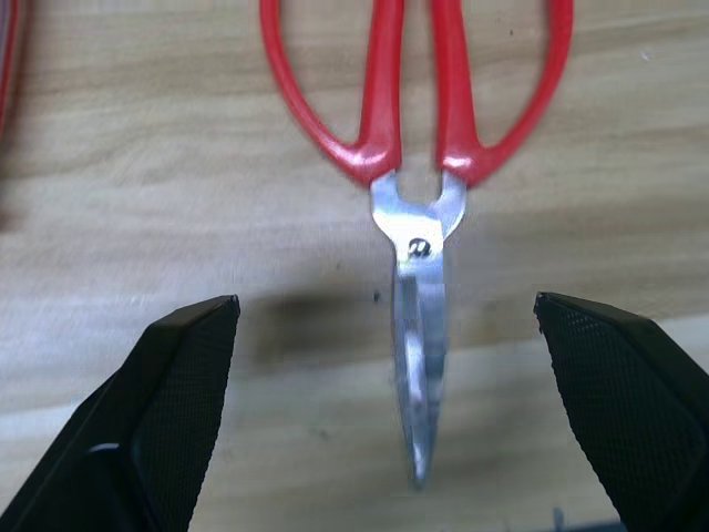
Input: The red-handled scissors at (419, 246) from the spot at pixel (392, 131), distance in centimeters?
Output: 3.3 centimetres
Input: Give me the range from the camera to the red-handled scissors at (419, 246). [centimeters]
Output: 12.3 centimetres
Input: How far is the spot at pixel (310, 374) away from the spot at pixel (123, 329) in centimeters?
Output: 5.3 centimetres
